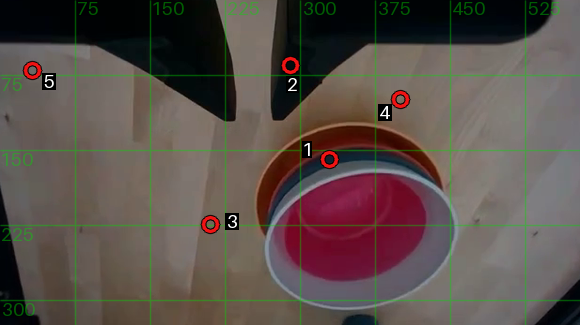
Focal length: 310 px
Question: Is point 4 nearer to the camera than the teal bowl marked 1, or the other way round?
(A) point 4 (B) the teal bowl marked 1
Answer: B

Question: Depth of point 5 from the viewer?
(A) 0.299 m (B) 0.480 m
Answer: A

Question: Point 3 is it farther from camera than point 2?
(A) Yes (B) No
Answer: A

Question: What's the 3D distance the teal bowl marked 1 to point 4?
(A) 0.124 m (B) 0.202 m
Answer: A

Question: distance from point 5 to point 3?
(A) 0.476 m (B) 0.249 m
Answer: B

